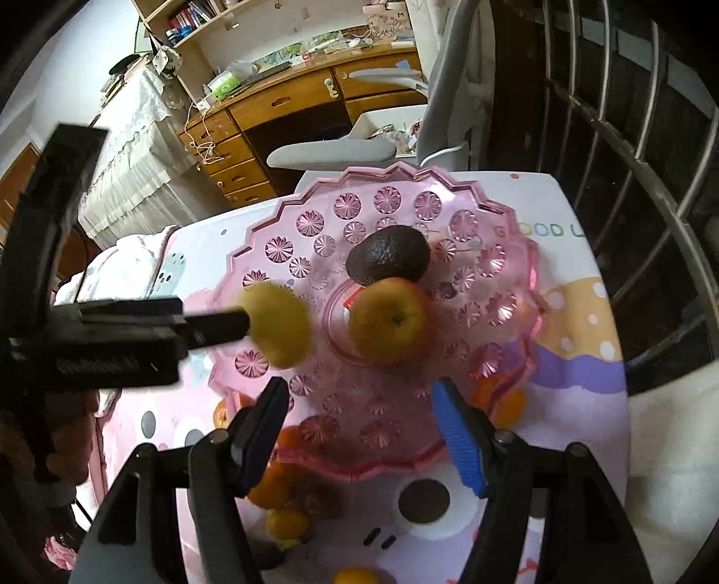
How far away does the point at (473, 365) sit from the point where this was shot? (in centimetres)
Around 17.4 centimetres.
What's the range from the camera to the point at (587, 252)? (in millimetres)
Around 220 millimetres.
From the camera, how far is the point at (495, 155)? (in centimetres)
Around 68.3 centimetres.
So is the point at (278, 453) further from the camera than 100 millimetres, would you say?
Yes.
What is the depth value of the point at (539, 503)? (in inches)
Around 5.5 inches.
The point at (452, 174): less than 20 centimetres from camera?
No.
